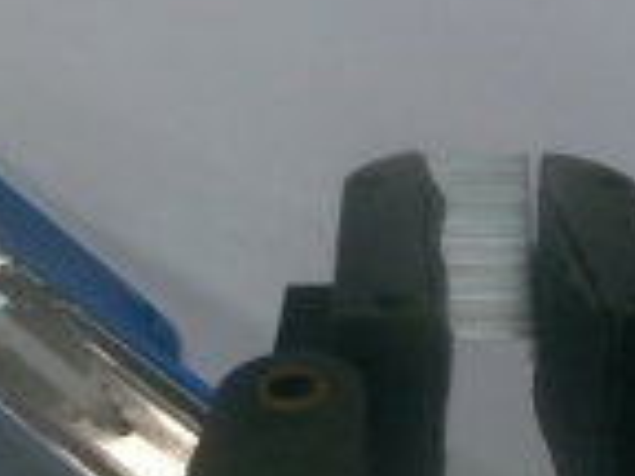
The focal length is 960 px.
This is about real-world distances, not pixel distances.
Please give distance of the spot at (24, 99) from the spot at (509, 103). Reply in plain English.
Just about 11.9 centimetres.
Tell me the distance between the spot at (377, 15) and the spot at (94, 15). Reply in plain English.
Somewhere around 7.5 centimetres.
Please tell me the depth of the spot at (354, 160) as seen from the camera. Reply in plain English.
Estimated at 22.0 centimetres.
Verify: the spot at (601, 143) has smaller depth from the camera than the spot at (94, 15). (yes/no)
Yes
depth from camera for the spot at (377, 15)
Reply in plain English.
About 24.5 centimetres from the camera.
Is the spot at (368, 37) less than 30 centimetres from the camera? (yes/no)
Yes
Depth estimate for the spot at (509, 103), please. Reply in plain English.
Somewhere near 22.3 centimetres.
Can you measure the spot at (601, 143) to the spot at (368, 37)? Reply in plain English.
It's about 6.5 centimetres.
